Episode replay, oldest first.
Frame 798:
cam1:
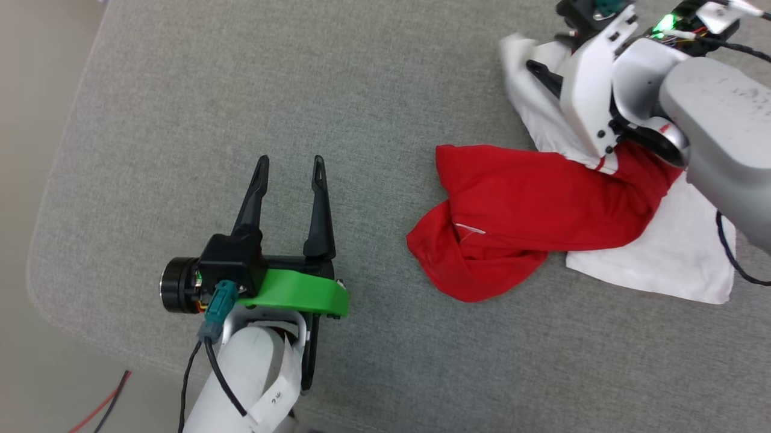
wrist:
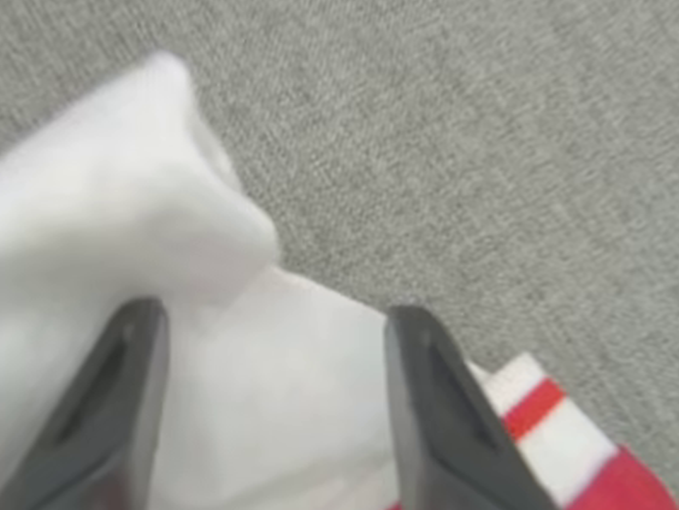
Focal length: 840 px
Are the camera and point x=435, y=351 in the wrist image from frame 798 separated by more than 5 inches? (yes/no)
No

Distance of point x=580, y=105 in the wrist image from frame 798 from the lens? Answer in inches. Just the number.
5.5

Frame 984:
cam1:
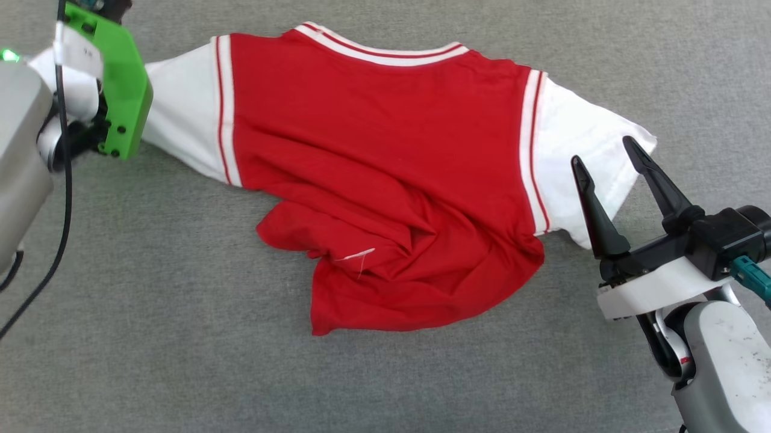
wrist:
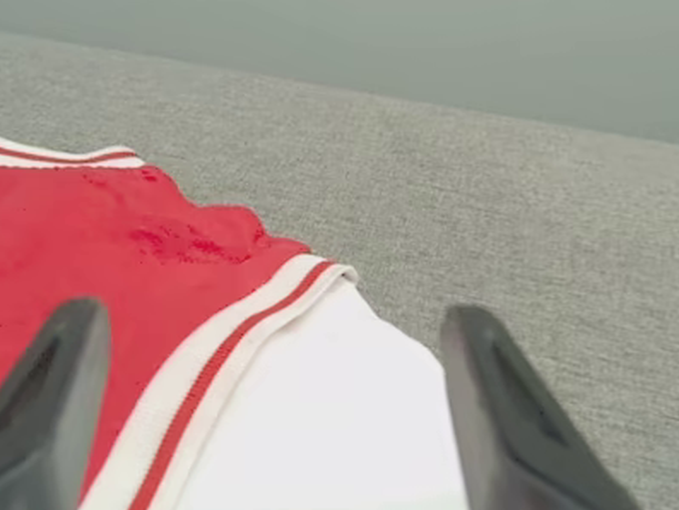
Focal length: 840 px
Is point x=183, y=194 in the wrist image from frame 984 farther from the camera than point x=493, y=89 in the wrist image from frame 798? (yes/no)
Yes

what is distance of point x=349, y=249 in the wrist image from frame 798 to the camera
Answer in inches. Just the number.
4.8

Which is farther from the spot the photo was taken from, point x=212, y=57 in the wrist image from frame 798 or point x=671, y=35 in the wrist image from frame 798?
point x=671, y=35 in the wrist image from frame 798

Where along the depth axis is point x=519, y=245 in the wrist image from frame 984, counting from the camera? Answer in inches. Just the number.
9.8

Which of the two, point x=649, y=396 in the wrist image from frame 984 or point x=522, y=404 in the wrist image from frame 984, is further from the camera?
point x=649, y=396 in the wrist image from frame 984

